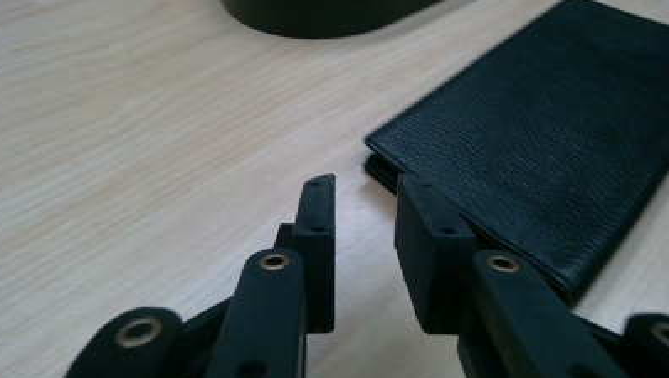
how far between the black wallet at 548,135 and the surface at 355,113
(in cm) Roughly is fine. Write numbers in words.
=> nine centimetres
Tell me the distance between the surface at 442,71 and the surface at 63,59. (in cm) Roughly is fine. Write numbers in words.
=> twenty-three centimetres
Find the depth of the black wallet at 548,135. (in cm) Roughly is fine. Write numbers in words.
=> fifteen centimetres
